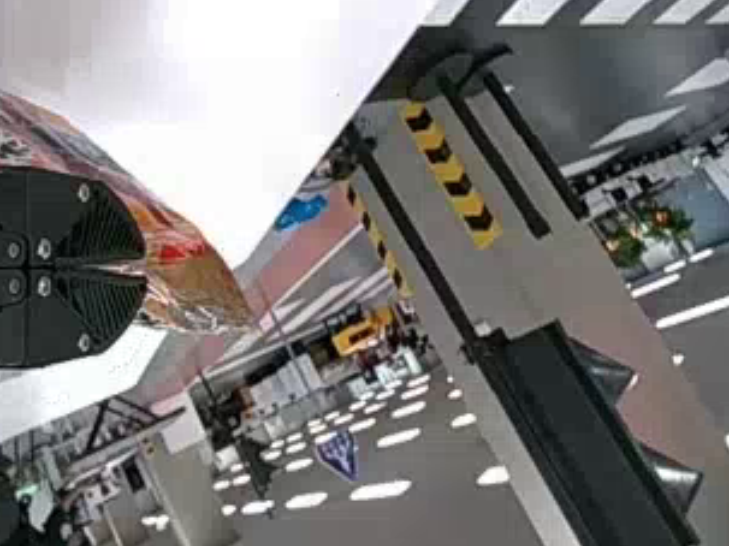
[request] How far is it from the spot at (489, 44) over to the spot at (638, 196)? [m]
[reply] 8.09 meters
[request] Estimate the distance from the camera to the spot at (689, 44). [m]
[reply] 4.25 meters
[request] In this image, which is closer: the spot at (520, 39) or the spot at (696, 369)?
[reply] the spot at (520, 39)
